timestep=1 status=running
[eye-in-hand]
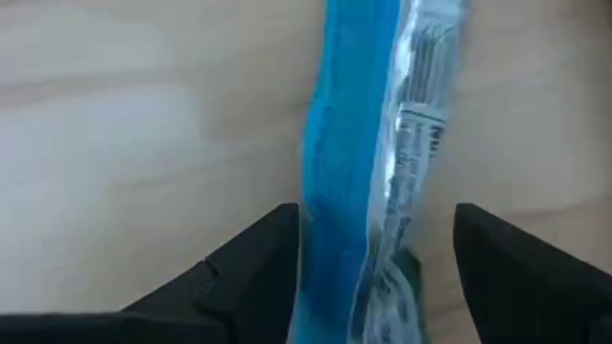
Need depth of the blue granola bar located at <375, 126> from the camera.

94 millimeters

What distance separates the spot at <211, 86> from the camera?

119 millimeters

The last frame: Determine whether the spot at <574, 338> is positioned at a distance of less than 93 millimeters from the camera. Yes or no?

Yes

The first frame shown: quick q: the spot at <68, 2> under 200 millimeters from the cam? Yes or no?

Yes

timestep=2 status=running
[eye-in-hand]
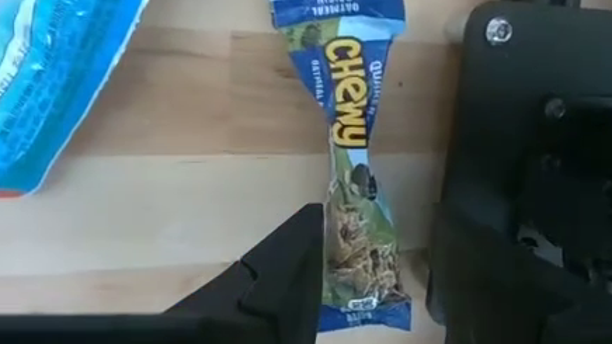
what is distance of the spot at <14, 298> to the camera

179 millimeters

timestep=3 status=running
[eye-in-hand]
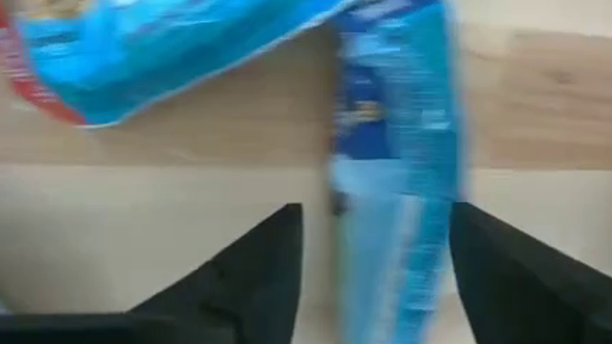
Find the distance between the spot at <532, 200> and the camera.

152 millimeters

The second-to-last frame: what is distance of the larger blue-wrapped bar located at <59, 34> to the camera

125 millimeters

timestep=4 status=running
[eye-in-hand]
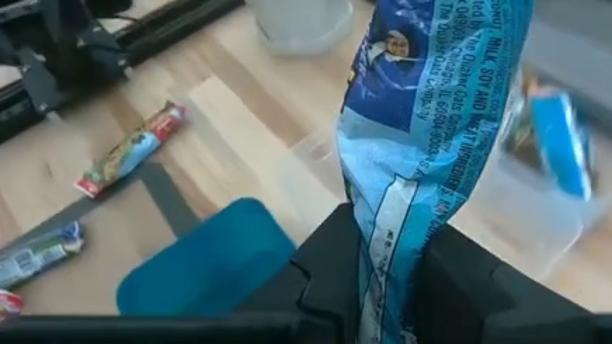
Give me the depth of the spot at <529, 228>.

374 millimeters

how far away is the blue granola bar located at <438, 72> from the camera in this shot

80 millimeters

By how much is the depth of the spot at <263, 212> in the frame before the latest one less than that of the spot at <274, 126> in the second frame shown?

40 millimeters

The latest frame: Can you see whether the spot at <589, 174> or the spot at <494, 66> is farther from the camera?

The spot at <589, 174>

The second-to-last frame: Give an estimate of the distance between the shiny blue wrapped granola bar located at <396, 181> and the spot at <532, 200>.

71 millimeters

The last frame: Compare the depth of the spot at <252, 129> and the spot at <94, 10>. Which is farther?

The spot at <252, 129>

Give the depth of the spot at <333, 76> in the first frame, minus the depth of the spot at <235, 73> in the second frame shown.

-62 millimeters

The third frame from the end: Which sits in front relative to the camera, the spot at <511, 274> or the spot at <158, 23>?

The spot at <511, 274>

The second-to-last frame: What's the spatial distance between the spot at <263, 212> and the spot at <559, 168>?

101 millimeters

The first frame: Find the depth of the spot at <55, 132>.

118 millimeters

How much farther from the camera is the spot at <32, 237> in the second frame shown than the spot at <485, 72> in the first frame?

48 millimeters

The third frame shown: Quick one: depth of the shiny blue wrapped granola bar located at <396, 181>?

109 millimeters

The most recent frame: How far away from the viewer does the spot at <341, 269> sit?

73 millimeters

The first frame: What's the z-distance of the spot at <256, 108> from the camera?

120 millimeters

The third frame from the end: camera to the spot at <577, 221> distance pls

128 millimeters

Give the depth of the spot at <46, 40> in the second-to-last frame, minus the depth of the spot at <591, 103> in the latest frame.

-306 millimeters

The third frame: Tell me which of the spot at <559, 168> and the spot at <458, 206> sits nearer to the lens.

The spot at <458, 206>

